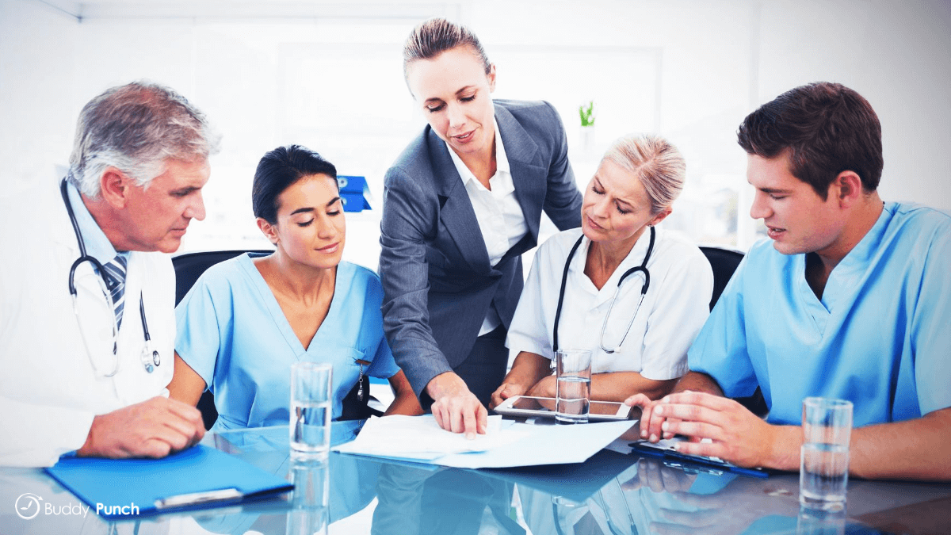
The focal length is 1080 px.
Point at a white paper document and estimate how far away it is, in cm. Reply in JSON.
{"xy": [482, 445], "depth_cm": 148.0}
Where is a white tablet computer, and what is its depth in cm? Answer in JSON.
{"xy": [548, 408], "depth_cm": 172.2}
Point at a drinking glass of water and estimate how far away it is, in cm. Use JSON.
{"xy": [824, 453], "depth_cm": 127.8}
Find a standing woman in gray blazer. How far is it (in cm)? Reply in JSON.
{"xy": [465, 221], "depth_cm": 207.4}
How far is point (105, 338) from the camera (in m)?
1.530
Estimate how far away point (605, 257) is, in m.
2.148
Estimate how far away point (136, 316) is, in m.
1.589
